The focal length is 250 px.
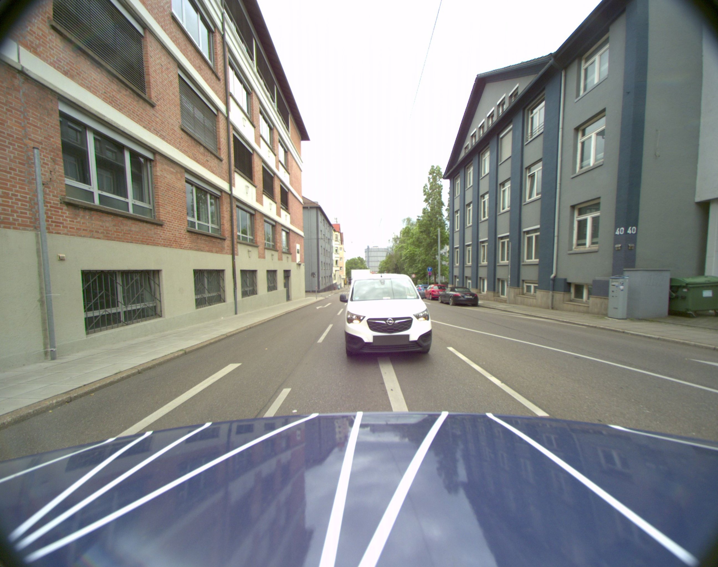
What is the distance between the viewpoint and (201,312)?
10.2m

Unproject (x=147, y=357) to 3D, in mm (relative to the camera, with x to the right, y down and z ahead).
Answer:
(-5018, 1686, 5941)

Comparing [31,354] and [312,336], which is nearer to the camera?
[31,354]

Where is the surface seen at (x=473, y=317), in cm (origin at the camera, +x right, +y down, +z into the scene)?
(542, 148, 1207)

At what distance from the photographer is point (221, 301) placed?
12.0 m

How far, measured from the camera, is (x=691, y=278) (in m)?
10.0

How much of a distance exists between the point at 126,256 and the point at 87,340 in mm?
2318

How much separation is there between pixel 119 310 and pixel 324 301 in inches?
710

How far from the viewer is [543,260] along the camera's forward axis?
14.3 meters

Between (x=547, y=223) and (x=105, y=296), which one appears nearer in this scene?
(x=105, y=296)

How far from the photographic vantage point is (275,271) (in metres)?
19.7

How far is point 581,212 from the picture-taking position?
43.6 ft

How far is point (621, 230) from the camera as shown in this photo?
9950 millimetres

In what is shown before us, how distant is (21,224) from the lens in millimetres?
4834

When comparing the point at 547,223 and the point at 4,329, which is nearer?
the point at 4,329

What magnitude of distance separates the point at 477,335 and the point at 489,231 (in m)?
15.2

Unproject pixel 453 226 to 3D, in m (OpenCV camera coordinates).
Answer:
(10.37, -6.61, 28.07)

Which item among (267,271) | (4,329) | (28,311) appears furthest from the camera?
(267,271)

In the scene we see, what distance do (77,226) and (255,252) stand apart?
976 cm

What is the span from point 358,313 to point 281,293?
1664cm

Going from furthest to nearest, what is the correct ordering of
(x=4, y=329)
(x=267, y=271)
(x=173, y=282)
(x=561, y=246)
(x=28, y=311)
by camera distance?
(x=267, y=271)
(x=561, y=246)
(x=173, y=282)
(x=28, y=311)
(x=4, y=329)

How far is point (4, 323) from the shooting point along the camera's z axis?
4.58m

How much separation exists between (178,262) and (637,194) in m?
17.3
